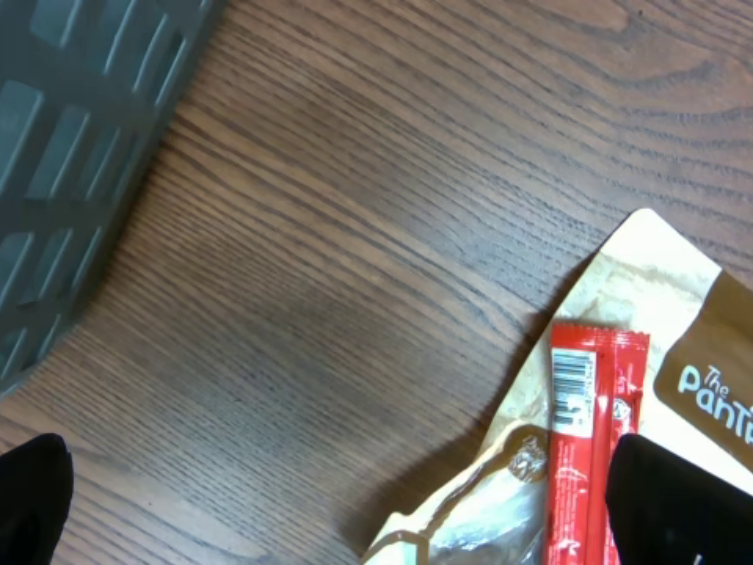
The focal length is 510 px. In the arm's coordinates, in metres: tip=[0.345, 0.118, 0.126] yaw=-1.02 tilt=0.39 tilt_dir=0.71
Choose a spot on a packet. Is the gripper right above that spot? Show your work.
Packet: at (734, 407)
Going straight down, the gripper lands at: (350, 339)
Gap right in the picture: about 0.151 m
Gap up in the picture: about -0.020 m
Picture right, in the arm's axes = (cos(yaw), sin(yaw)) = (cos(-1.02), sin(-1.02)) = (0.523, -0.852)
Picture up, in the arm's axes = (-sin(yaw), cos(yaw)) = (0.852, 0.523)
Move = gap right * picture right + gap up * picture up = 0.151 * (0.523, -0.852) + (-0.020) * (0.852, 0.523) = (0.062, -0.139) m
New position = tip + move = (0.345, 0.118) + (0.062, -0.139) = (0.407, -0.021) m
Length of the move = sqrt(0.062^2 + (-0.139)^2) = 0.152 m
Lined up (within 0.02 m)? 0.152 >= 0.02, so no
